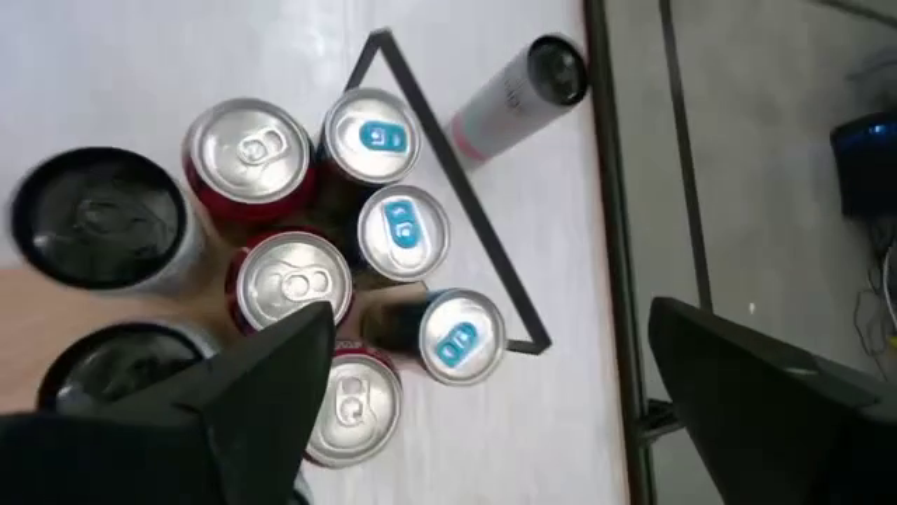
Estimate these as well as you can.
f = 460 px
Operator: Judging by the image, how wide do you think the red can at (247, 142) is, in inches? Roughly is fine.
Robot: 2 inches.
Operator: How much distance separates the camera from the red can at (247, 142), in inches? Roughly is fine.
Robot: 9 inches.
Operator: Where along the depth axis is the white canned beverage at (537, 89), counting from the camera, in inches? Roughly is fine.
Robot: 12 inches.
